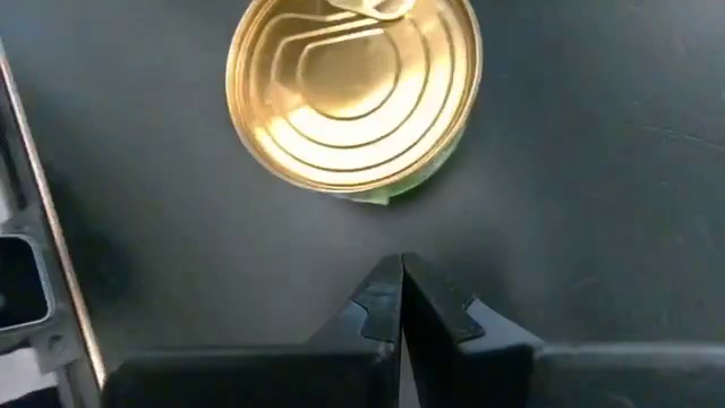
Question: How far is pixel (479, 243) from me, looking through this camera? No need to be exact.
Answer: 6 inches

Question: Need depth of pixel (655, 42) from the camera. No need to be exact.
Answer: 5 inches

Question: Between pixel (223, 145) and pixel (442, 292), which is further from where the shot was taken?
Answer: pixel (223, 145)

